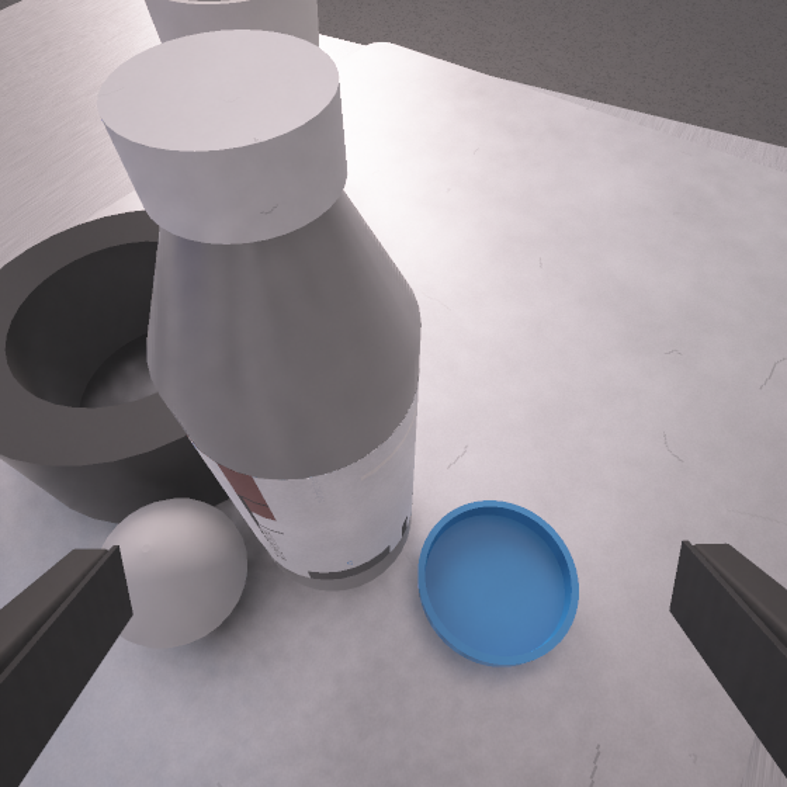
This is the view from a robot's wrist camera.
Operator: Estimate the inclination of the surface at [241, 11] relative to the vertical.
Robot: 2°.
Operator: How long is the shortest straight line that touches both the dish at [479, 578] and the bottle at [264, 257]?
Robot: 0.3 in.
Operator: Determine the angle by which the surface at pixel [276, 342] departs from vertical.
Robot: 25°.
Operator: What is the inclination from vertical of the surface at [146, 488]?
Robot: 0°.
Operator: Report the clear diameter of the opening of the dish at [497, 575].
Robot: 1.8 in.
